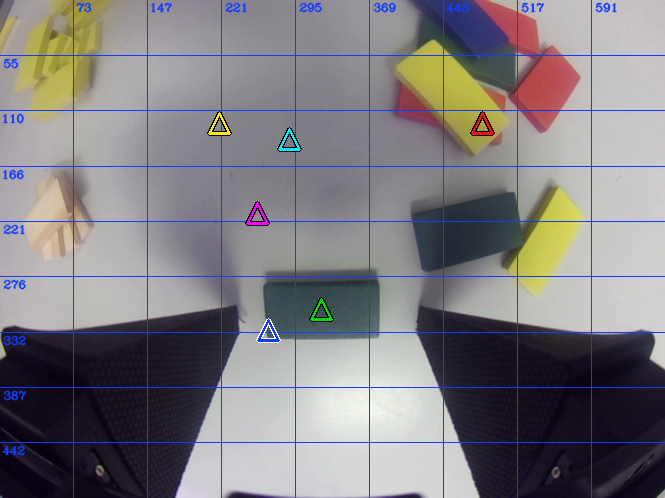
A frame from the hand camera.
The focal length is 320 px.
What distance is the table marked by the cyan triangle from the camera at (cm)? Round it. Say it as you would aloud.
eleven centimetres
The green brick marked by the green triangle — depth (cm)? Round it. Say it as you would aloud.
eleven centimetres
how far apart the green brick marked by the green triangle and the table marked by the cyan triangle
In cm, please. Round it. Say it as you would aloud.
six centimetres
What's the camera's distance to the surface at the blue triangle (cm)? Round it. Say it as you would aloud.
eleven centimetres
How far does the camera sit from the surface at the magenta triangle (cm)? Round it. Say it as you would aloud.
twelve centimetres
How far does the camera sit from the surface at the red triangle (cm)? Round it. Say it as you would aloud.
ten centimetres
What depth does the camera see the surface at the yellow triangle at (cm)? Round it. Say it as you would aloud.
eleven centimetres
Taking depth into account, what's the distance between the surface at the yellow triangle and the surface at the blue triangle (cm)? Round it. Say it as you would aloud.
eight centimetres
